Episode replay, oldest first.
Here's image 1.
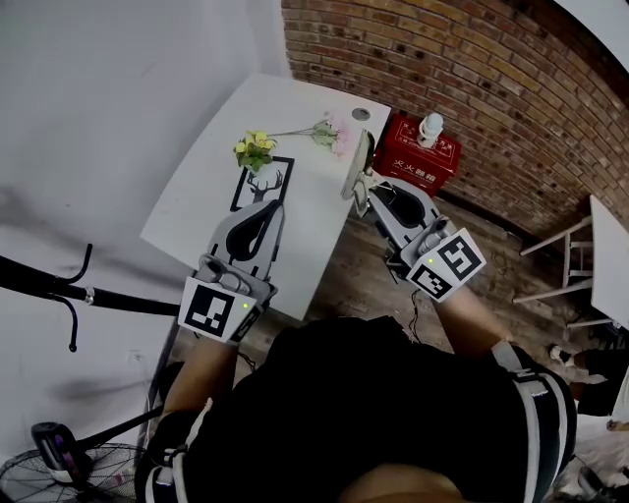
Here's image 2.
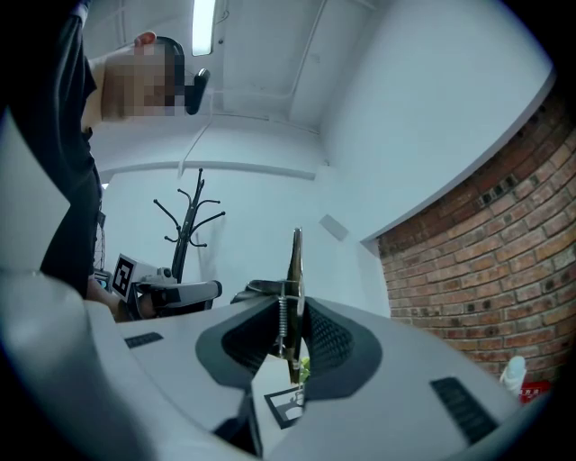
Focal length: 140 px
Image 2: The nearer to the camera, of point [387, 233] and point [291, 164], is point [387, 233].
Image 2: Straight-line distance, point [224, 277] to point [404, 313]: 1101mm.
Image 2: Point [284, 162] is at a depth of 1203mm.
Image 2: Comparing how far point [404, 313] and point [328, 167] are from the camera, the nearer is point [404, 313].
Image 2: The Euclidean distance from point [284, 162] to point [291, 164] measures 62mm.
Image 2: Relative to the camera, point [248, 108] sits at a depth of 1454mm.
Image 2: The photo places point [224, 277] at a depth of 741mm.
